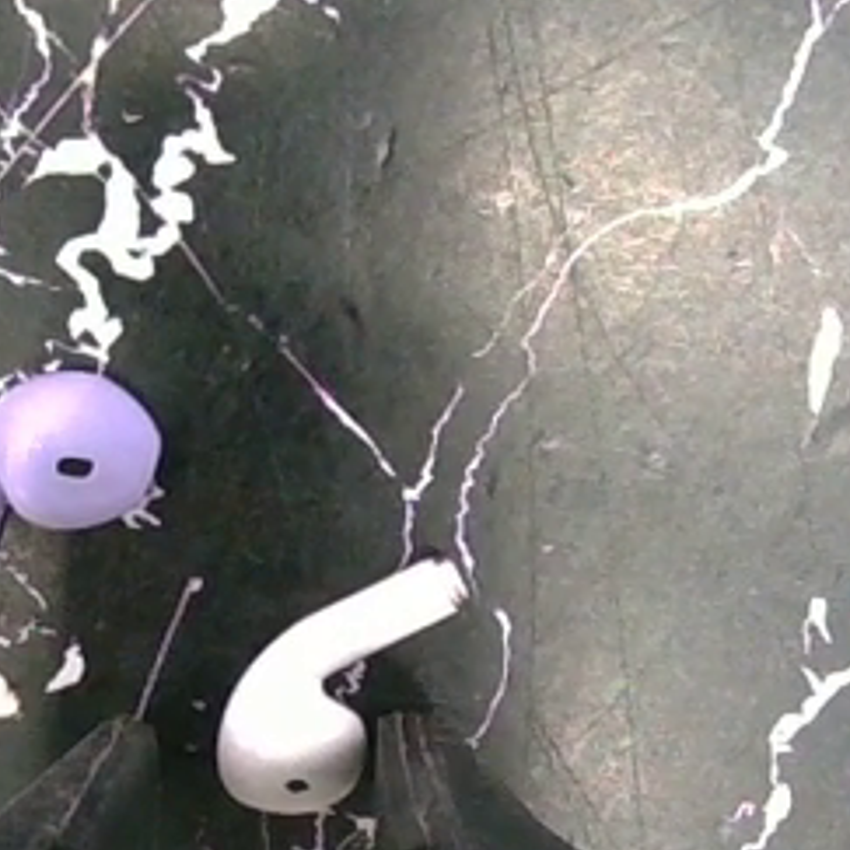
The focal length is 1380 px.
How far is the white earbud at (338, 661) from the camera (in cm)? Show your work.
Real size: about 2.9 cm
Edge pixels: (252, 807), (390, 576)
Size in pixels = sqrt((390 - 252)^2 + (807 - 576)^2) = 269 px
Distance from the camera = focal length * real size / size in pixels = 1380 * 2.9 / 269 = 14.9 cm
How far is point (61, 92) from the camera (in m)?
0.131
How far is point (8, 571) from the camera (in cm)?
14.6
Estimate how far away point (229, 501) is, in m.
0.144
